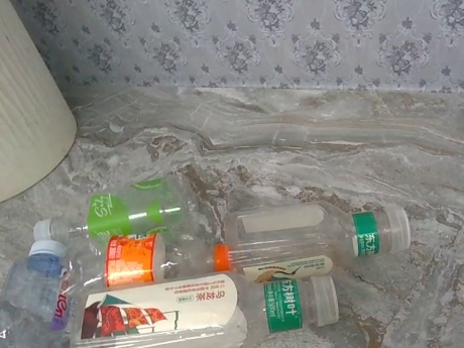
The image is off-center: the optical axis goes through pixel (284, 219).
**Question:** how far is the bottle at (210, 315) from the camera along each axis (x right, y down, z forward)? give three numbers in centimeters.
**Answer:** (-5.5, 7.1, 29.3)

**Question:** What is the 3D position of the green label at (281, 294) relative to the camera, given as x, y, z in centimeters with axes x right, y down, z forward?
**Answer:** (-0.2, 5.9, 31.1)

